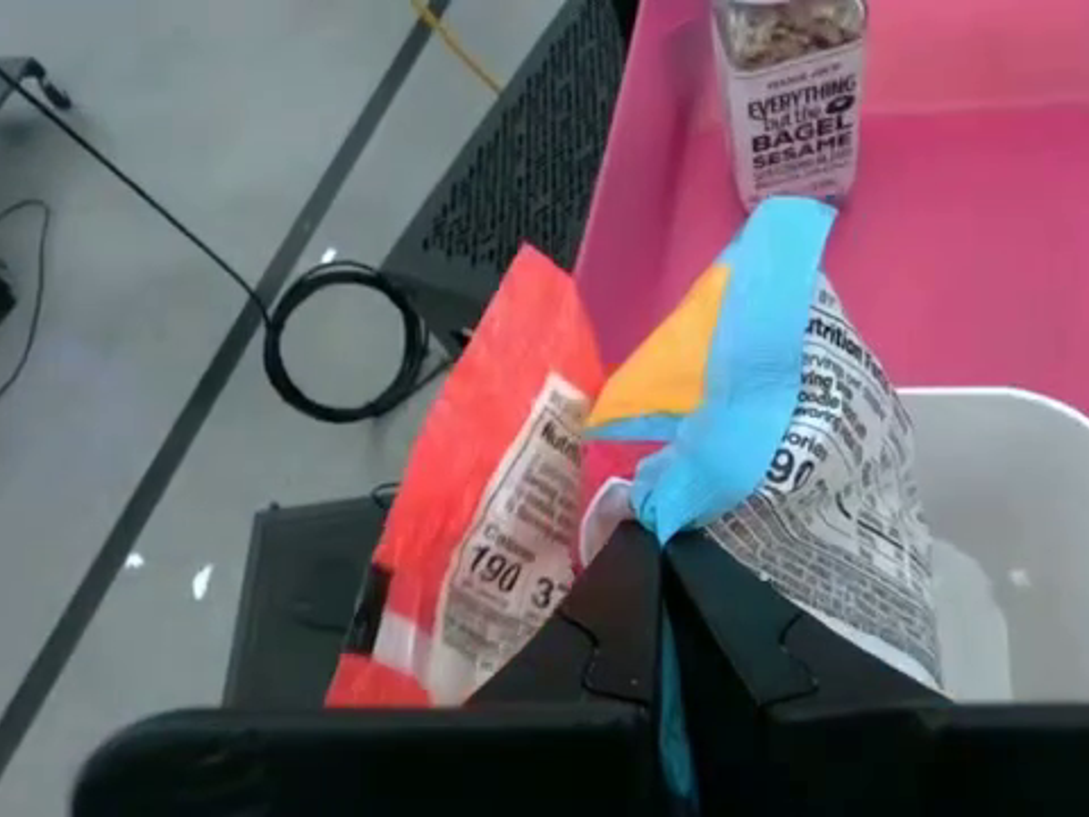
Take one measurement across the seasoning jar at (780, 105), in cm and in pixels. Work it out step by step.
True size ≈ 4.4 cm
Edges: (724, 105), (858, 105)
Size in the image = 858 − 724 = 134 px
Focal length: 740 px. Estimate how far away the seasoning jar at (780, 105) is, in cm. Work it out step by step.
Distance from the camera = focal length × true size / size in the image = 740 × 4.4 / 134 = 24.3 cm
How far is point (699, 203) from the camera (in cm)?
29.7
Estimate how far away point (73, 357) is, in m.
1.662
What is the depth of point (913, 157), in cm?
28.2
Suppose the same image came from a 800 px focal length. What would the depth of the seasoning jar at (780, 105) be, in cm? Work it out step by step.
Distance from the camera = focal length × true size / size in the image = 800 × 4.4 / 134 = 26.3 cm
